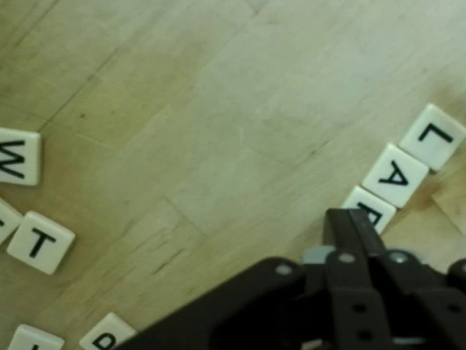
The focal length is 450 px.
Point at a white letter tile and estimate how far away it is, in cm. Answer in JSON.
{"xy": [384, 210], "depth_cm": 17.1}
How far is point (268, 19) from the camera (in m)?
0.152
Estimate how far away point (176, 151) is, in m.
0.163
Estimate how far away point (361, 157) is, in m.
0.168
